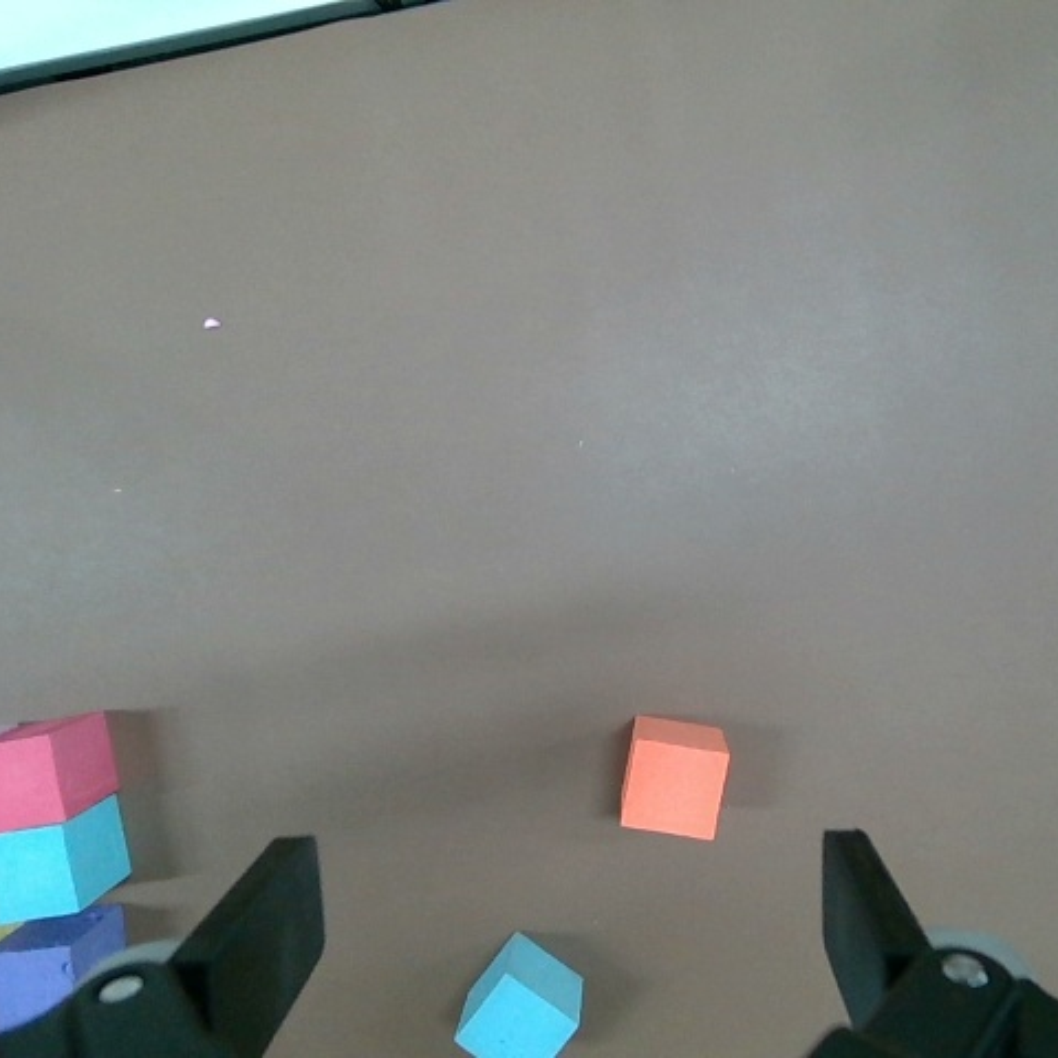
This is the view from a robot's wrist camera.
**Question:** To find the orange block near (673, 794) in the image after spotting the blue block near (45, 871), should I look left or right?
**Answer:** right

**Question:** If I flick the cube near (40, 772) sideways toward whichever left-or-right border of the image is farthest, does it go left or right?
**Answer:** right

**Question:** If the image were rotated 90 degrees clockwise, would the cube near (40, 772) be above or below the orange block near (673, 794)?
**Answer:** above

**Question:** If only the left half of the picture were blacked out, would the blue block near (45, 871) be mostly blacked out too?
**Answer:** yes

